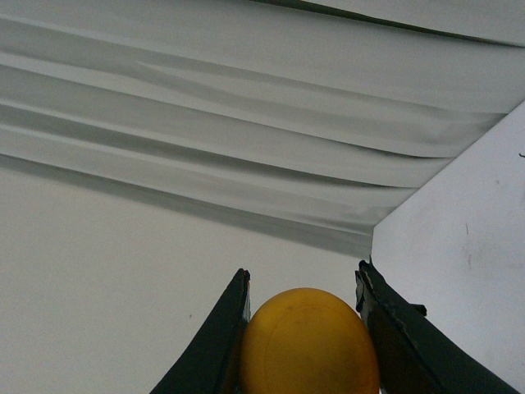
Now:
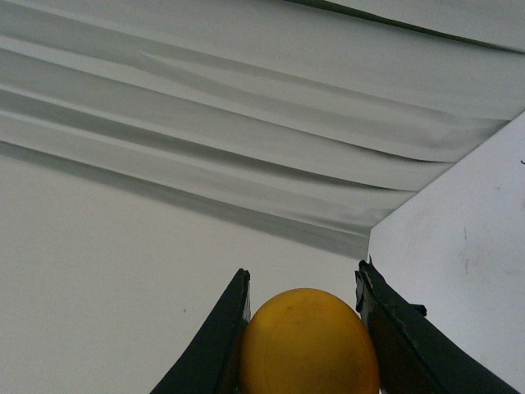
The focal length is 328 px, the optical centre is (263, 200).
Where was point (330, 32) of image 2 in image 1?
[323, 34]
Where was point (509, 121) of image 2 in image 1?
[506, 114]
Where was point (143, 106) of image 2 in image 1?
[141, 114]
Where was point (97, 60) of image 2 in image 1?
[93, 71]
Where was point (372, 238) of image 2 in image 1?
[375, 236]
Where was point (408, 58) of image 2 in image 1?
[401, 57]
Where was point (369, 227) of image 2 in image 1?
[372, 226]
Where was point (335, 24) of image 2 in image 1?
[327, 26]
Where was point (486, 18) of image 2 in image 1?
[477, 14]
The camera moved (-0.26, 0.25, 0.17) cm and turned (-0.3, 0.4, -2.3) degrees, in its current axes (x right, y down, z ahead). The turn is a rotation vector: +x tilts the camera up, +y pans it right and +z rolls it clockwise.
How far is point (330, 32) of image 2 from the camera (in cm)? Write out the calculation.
Same point in image 1: (323, 34)
Lens distortion: small
Without the rotation = (323, 34) rotated by (0.3, -0.4, 2.3) degrees = (327, 35)
Disparity in x = 327 - 330 = -3 px, too small to triangulate
Estimated depth ~ 35.8 cm
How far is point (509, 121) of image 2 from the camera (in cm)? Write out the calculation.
Same point in image 1: (506, 114)
Lens distortion: small
Without the rotation = (506, 114) rotated by (0.3, -0.4, 2.3) degrees = (506, 122)
Disparity in x = 506 - 509 = -3 px, too small to triangulate
Estimated depth ~ 45.2 cm
